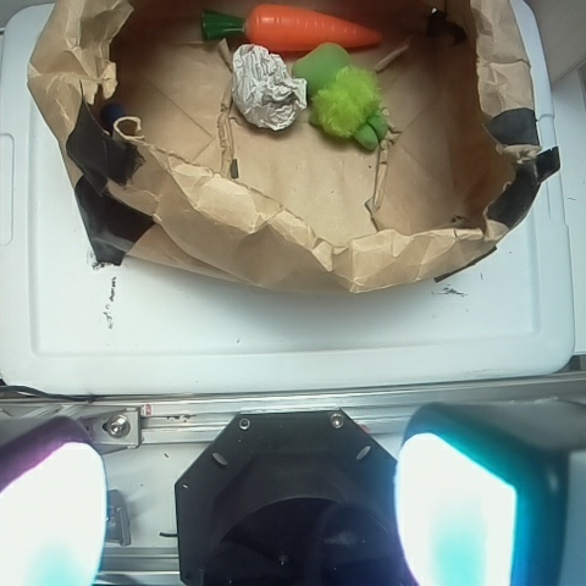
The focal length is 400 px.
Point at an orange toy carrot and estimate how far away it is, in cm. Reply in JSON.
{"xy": [310, 26], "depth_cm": 26.5}
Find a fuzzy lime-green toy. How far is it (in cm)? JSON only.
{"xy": [347, 97], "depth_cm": 25.4}
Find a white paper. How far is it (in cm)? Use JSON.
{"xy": [266, 84], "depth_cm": 25.1}
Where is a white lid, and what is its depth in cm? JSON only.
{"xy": [271, 336], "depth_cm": 27.4}
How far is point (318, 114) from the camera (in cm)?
26.7
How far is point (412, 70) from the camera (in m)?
0.27
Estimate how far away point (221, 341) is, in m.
0.28
